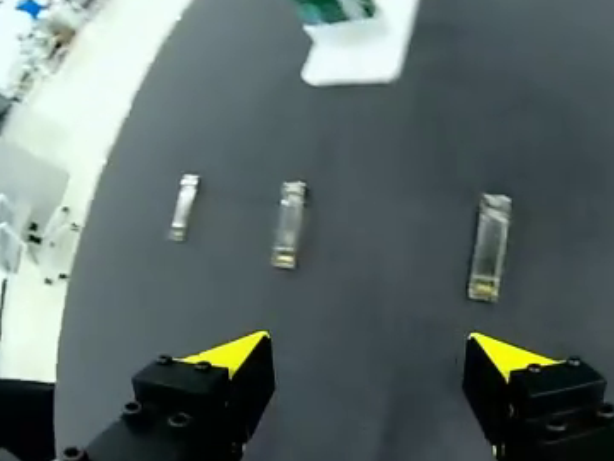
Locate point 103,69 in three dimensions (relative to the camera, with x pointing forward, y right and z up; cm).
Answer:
(293.2, -213.7, 152.0)

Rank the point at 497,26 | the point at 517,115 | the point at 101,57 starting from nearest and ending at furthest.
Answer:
the point at 517,115 → the point at 497,26 → the point at 101,57

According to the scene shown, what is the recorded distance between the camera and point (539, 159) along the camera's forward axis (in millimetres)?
175

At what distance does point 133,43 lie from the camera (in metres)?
2.698

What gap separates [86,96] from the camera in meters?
2.931

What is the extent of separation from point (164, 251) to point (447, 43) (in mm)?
292

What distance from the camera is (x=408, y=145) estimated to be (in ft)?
0.723

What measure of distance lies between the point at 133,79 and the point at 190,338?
272.6 cm

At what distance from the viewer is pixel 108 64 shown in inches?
114.15

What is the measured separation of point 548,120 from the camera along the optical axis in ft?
0.579

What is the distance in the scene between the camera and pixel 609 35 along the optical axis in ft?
0.532

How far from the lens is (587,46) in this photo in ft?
0.560

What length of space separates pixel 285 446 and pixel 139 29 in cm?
366.0

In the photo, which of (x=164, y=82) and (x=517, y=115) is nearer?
(x=517, y=115)

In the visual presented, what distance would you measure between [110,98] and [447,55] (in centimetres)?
303.8

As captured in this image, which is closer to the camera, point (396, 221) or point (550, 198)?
point (550, 198)

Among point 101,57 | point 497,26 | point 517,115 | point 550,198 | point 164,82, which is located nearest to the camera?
point 550,198

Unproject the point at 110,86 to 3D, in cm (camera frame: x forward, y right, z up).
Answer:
(261.6, -178.1, 117.9)

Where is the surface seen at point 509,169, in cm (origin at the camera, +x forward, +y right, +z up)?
(18.3, 11.7, 3.5)

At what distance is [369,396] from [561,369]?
0.463 feet

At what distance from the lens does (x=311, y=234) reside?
0.236 m

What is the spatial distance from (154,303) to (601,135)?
1.192ft

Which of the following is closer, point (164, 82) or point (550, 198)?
point (550, 198)
